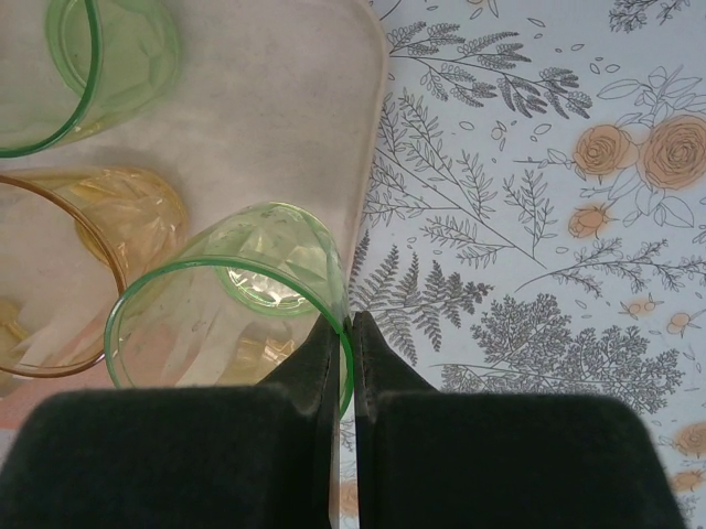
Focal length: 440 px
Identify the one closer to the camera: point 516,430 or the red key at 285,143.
I can't answer that: there isn't a red key in the photo.
How far is point 467,212 to the tray at 277,122? A rough figure will do.
0.11 m
Of point 103,220 and point 499,333, which one is farther from the camera?
point 499,333
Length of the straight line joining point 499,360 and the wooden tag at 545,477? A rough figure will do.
I don't see the wooden tag anywhere in the frame.
